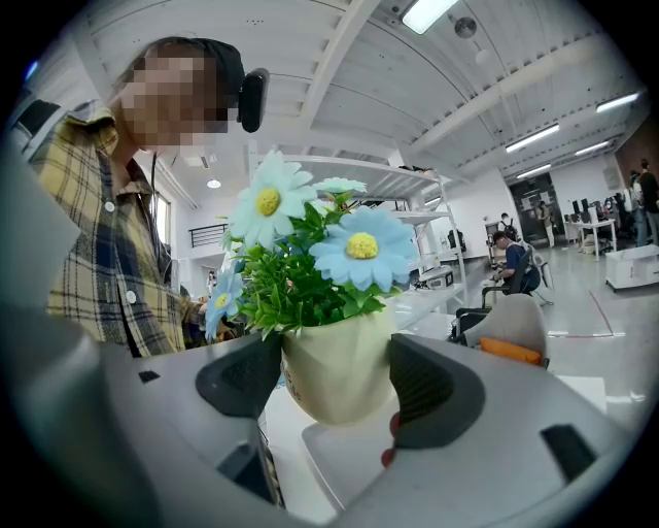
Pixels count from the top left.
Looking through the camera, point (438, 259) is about 131.9 cm away.
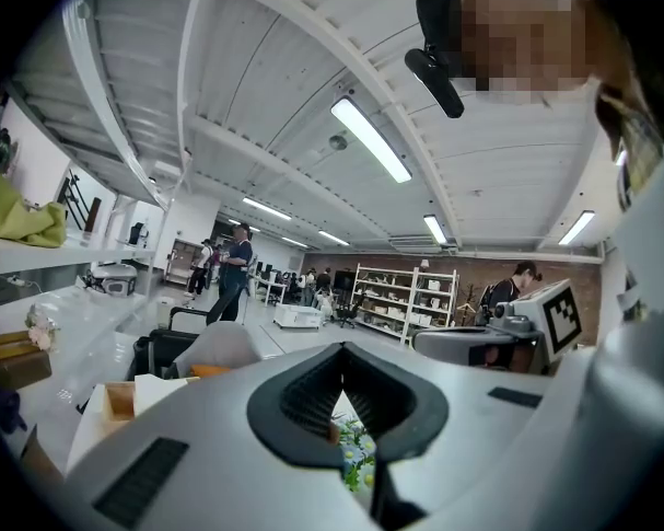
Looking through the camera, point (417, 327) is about 380.0 cm away.
